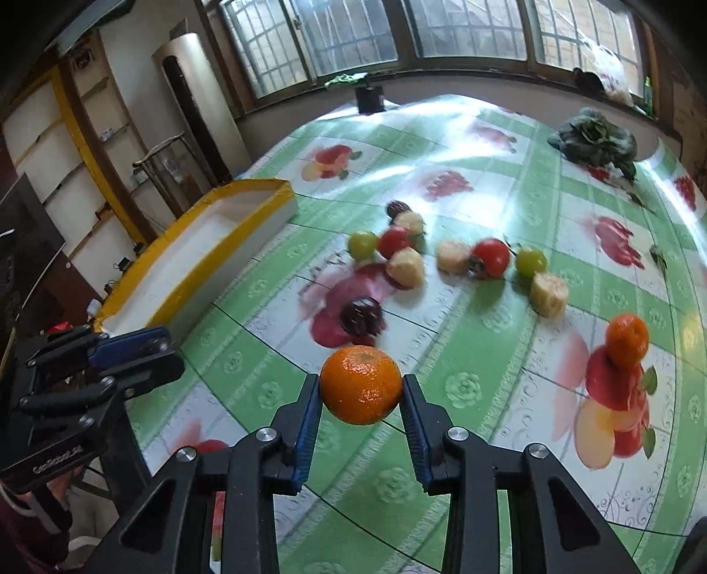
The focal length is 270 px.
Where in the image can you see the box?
(211, 239)

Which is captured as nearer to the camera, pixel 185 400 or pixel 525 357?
pixel 525 357

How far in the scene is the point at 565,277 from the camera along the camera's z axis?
17.1cm

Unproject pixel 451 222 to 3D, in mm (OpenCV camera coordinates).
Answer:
(92, -88, 241)

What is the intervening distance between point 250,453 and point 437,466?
0.179 ft

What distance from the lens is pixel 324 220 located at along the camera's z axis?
30.0cm

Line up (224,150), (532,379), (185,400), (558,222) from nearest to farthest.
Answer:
1. (532,379)
2. (185,400)
3. (558,222)
4. (224,150)

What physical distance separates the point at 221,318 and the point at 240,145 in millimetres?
1962

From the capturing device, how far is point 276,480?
0.211ft

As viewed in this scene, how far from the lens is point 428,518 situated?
10.6 cm

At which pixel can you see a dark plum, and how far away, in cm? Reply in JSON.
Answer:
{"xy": [362, 316], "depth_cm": 17.3}

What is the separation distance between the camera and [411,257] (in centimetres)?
19.3

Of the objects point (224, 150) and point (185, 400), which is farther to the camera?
point (224, 150)

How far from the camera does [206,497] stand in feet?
0.193

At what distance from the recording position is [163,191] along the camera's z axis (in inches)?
50.61

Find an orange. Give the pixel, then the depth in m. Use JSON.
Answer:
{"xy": [360, 391], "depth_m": 0.101}

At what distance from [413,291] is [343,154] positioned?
291 mm

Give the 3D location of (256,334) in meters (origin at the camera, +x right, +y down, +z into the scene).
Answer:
(-0.082, 0.017, 0.213)

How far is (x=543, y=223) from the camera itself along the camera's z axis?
21.4cm

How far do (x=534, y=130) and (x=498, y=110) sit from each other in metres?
0.086
